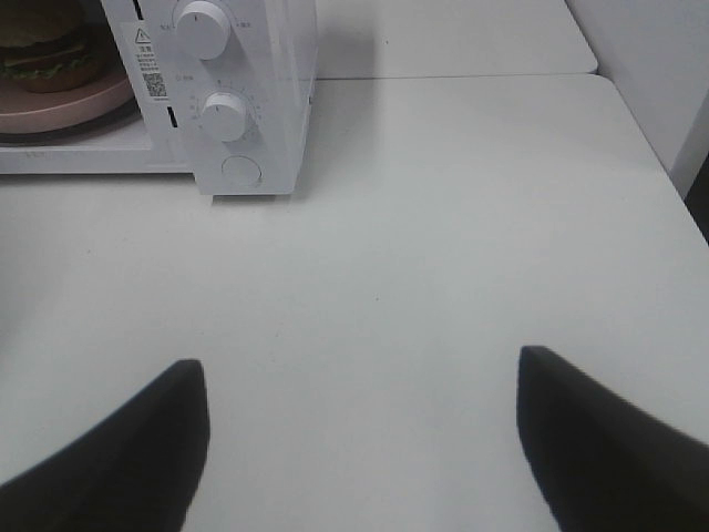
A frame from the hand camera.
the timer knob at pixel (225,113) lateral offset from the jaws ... left 4 in
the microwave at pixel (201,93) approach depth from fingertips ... 14 in
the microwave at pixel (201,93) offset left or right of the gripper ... left 5 in
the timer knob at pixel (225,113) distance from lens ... 18 in
